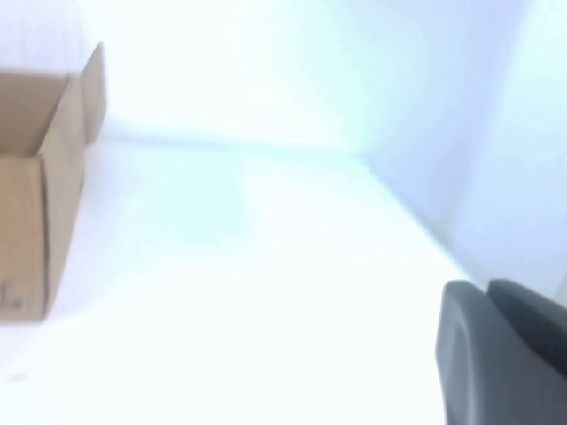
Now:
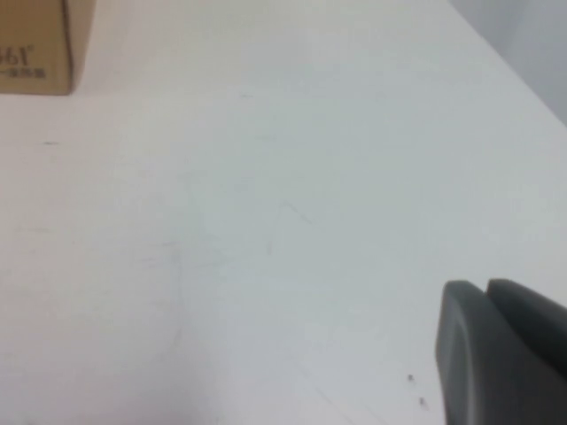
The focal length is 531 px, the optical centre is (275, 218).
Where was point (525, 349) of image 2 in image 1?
on the gripper
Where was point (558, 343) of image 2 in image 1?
on the gripper
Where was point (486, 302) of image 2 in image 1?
on the gripper
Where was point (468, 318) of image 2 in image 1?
on the gripper
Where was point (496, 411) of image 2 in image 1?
on the gripper
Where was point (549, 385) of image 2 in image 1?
on the gripper
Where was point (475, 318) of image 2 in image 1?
on the gripper
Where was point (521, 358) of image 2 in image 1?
on the gripper
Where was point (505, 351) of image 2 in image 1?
on the gripper
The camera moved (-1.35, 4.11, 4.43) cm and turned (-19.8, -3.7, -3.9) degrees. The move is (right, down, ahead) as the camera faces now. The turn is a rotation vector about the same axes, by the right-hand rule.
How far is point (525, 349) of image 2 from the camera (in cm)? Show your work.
Match in image 1: it moves with the camera, so can't triangulate
Estimated depth ~ 8.6 cm
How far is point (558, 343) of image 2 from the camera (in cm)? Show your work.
Match in image 1: it moves with the camera, so can't triangulate
Estimated depth ~ 8.9 cm
